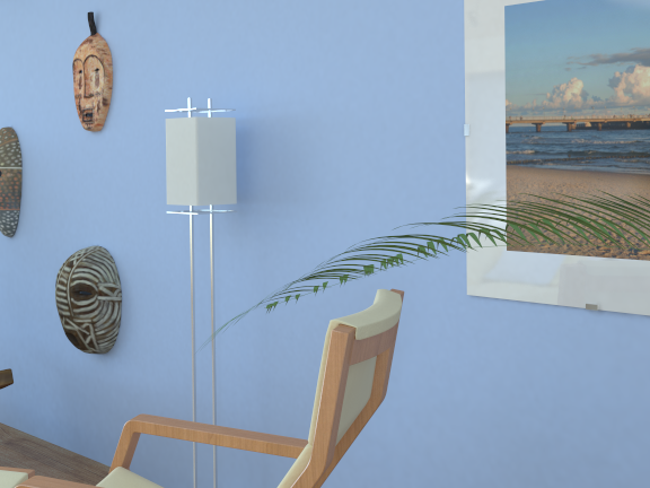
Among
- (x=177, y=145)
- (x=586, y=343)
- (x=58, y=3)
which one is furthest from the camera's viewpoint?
(x=58, y=3)

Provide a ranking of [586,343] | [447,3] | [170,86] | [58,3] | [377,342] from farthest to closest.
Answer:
1. [58,3]
2. [170,86]
3. [447,3]
4. [586,343]
5. [377,342]

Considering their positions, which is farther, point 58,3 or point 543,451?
point 58,3

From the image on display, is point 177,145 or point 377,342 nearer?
point 377,342

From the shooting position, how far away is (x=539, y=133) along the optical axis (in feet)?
8.86

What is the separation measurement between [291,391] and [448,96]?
1178 mm

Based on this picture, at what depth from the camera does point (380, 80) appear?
308 cm

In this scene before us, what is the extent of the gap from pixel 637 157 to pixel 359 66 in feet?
3.17

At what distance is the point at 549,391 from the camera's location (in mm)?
2754

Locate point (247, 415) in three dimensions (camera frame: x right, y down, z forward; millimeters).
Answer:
(-280, 612, 3631)

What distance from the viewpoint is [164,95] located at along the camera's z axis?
12.7ft

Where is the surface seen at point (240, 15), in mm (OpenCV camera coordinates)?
(-298, -814, 3512)

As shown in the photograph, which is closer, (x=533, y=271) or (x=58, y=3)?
(x=533, y=271)

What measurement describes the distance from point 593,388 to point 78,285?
224 cm

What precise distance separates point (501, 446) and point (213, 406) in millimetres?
1123

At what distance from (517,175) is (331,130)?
719 mm

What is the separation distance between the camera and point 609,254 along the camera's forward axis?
2.59m

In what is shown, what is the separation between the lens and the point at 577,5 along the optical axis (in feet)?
8.51

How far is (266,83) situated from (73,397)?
73.1 inches

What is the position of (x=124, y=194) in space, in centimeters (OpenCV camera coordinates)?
(-83, -20, 409)

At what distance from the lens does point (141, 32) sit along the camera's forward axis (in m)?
3.94

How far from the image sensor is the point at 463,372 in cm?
295

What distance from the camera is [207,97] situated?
3.67 m
